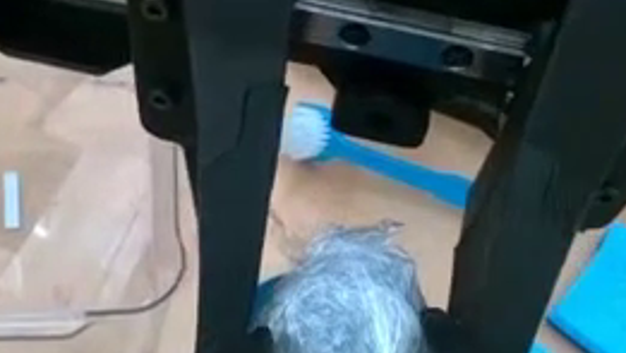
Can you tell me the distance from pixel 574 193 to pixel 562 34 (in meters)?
0.025

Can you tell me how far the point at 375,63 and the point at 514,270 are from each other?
58 mm

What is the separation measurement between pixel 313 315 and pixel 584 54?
0.061 m

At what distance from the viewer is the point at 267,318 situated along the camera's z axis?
10.7 cm

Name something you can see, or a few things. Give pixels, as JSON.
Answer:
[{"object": "clear wrapped cap", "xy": [344, 325]}]

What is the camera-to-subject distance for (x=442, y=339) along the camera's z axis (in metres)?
0.096

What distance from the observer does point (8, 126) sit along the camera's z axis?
1.762 ft

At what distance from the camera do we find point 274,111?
0.403 feet

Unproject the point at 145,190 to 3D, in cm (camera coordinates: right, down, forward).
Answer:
(-11.6, 1.0, 52.9)

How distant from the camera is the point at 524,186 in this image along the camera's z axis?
0.121m

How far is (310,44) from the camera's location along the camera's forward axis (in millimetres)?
156

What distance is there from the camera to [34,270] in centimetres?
47.8

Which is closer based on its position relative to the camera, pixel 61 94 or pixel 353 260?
pixel 353 260

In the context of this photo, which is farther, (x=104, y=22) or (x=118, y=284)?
(x=118, y=284)

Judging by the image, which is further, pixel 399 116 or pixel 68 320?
pixel 68 320

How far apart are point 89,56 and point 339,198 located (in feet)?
1.288

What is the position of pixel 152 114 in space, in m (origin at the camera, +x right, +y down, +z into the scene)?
(-0.033, -0.013, 0.159)

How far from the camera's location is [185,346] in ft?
1.539
